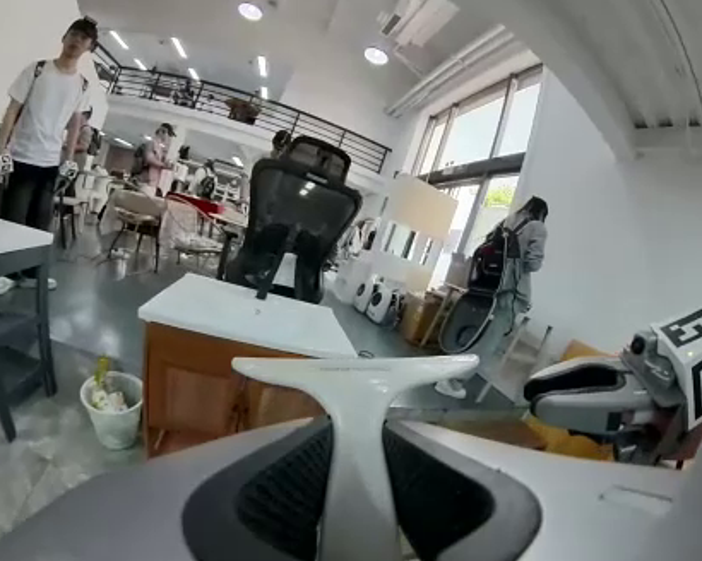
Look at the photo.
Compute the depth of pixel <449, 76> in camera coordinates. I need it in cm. approx. 418 cm
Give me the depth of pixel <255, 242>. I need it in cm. approx. 117 cm
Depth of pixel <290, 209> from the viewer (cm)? approx. 115 cm
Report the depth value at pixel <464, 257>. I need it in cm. approx. 297 cm
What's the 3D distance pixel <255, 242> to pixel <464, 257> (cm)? approx. 256 cm
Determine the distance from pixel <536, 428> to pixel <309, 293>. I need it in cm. approx. 215 cm
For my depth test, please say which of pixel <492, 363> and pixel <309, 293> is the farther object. pixel <492, 363>
